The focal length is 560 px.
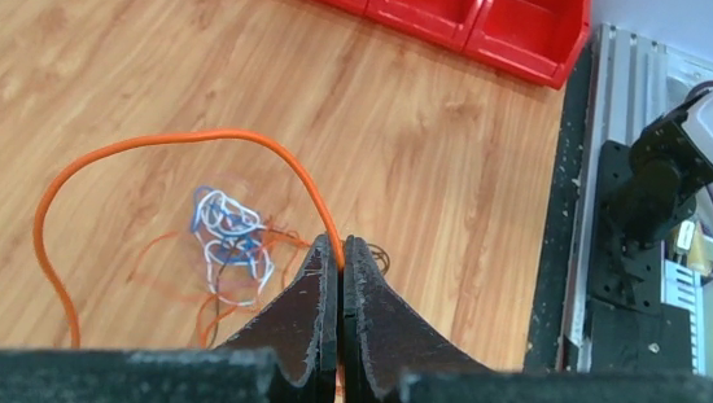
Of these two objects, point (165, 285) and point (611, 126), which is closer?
point (165, 285)

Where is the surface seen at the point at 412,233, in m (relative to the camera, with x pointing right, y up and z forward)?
(0.053, -0.031, 0.541)

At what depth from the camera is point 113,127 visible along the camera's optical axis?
0.535 metres

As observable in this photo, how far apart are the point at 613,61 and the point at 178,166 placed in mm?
558

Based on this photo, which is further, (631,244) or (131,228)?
(631,244)

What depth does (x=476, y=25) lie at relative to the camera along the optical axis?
2.046 feet

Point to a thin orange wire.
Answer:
(175, 136)

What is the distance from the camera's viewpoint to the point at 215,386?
33mm

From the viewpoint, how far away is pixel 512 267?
1.785 feet

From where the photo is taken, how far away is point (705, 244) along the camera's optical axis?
1.935ft

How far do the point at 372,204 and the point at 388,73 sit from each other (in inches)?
6.91

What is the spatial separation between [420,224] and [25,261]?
349 mm

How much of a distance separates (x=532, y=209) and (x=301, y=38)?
319mm

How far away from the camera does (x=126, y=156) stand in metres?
0.523

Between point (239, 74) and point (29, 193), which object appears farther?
point (239, 74)

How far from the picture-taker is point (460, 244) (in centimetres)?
54.5

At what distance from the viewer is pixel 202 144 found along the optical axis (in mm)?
544

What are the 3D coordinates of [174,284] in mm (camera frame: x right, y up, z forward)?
(-154, -70, 472)
